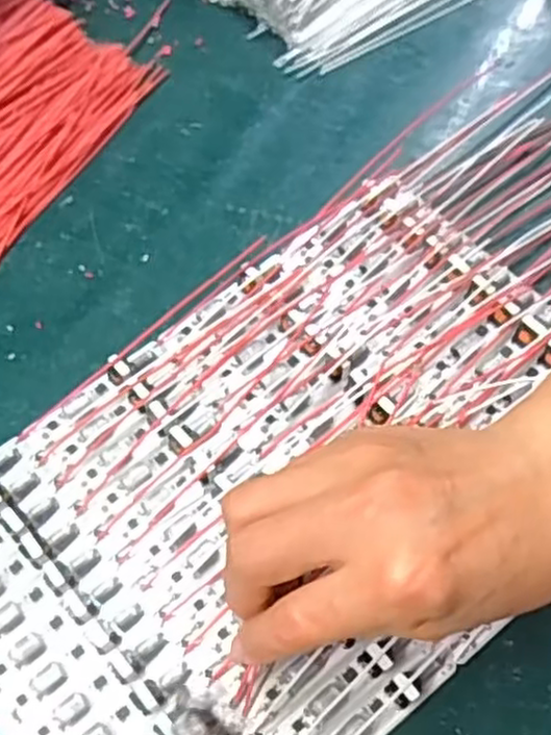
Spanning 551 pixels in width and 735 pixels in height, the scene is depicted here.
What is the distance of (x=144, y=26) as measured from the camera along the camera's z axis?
0.454 meters

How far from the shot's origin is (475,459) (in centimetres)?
24.4

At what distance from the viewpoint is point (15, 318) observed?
0.355 metres

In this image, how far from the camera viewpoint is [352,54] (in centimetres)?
44.8

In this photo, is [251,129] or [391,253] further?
[251,129]

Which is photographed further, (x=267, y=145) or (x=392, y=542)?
(x=267, y=145)

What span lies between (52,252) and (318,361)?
0.146m

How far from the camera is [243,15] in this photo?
18.21 inches

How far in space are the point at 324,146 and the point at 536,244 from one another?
120 millimetres

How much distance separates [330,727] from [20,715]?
0.118 m

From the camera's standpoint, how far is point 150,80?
1.425 feet

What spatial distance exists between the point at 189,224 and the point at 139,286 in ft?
0.144

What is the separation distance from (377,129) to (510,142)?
6.9 centimetres

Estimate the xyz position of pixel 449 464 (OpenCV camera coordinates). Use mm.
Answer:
(55, 32, 239)

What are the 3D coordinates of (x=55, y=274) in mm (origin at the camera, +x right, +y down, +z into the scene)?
(-107, -44, 372)

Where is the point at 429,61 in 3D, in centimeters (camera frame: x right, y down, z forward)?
(8.3, -16.4, 44.7)

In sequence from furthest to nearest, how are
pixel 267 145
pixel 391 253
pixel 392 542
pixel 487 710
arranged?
pixel 267 145 > pixel 391 253 > pixel 487 710 > pixel 392 542

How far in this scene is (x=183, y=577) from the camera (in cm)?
29.4

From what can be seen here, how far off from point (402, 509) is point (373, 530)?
0.034ft

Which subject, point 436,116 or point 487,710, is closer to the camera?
point 487,710

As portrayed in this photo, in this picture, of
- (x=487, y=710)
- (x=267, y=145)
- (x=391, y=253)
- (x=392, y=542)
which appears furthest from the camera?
(x=267, y=145)

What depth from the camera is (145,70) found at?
43.6 centimetres

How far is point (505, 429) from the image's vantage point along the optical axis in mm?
261
